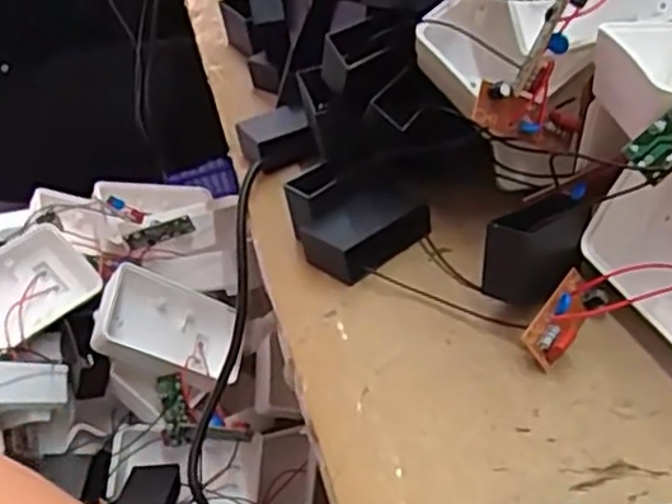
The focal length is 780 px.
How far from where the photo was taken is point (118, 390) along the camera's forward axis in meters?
0.51

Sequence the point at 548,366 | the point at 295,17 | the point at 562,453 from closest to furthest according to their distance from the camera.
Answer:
the point at 562,453 < the point at 548,366 < the point at 295,17

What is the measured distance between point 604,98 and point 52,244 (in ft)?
1.28

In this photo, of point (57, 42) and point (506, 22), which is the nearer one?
point (506, 22)

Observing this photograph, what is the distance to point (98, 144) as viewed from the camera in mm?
978

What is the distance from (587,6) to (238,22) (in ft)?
0.98

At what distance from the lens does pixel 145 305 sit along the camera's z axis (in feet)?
1.75

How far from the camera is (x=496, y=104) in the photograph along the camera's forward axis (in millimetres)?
293

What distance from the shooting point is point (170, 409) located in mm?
499

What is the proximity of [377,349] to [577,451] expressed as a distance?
8.5 centimetres

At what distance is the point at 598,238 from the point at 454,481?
11.9 centimetres

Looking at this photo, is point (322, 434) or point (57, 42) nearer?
point (322, 434)

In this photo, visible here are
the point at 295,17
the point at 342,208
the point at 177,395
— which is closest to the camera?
the point at 342,208

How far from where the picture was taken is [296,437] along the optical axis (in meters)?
0.53

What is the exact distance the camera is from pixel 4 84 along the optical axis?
95.6 cm

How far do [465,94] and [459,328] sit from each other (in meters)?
0.09

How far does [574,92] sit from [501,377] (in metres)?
0.12

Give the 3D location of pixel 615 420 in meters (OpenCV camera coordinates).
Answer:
(0.091, 0.055, 0.244)

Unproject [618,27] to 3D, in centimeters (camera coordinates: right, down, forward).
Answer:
(10.3, -8.2, 28.3)

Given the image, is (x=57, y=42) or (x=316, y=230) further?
(x=57, y=42)

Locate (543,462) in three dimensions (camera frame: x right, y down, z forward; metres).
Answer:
(0.065, 0.066, 0.237)

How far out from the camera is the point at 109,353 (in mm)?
497

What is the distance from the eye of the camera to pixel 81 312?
0.53m
